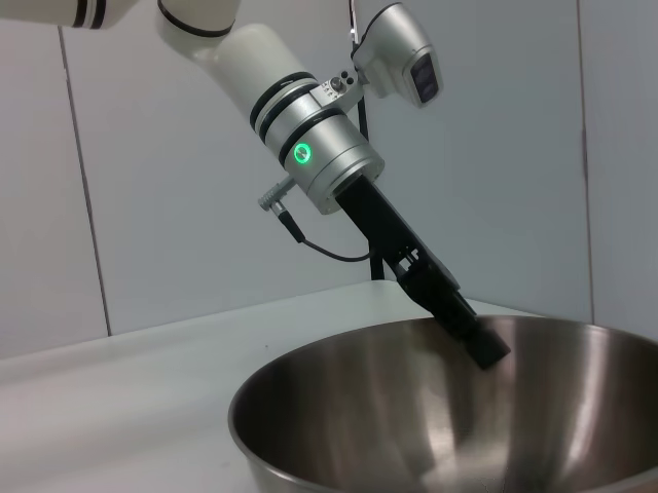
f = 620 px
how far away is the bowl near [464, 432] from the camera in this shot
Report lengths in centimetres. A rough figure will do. 38 centimetres
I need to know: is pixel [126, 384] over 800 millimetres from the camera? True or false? False
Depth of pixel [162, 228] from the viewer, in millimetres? 850 millimetres
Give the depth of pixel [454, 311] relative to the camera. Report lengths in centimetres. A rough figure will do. 38 centimetres
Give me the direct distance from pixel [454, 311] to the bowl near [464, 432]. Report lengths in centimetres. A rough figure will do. 7 centimetres
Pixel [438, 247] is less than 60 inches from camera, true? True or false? True
